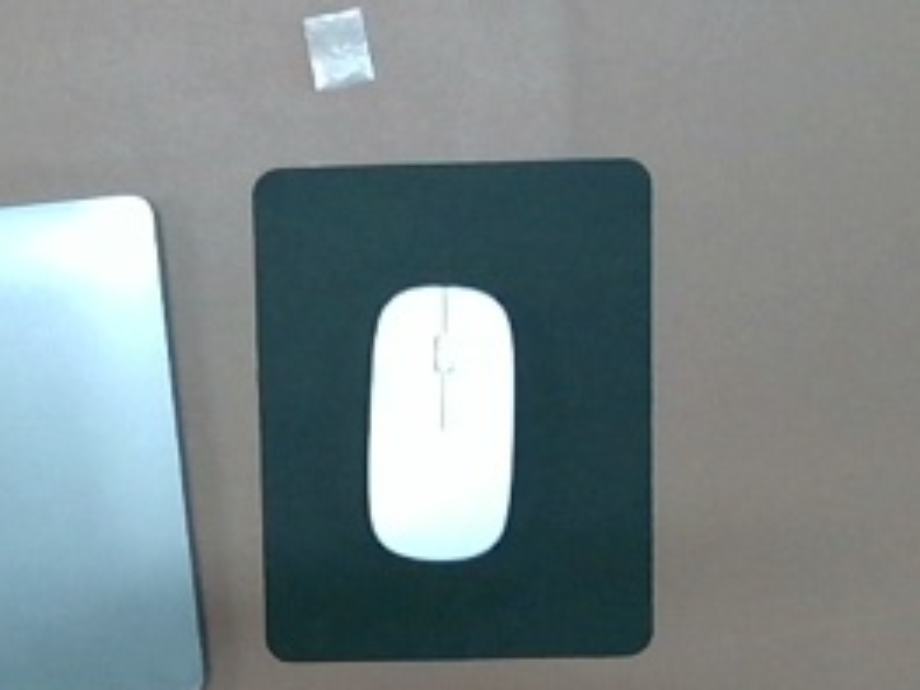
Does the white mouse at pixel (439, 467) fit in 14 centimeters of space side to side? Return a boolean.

True

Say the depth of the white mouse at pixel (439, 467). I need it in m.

0.543 meters

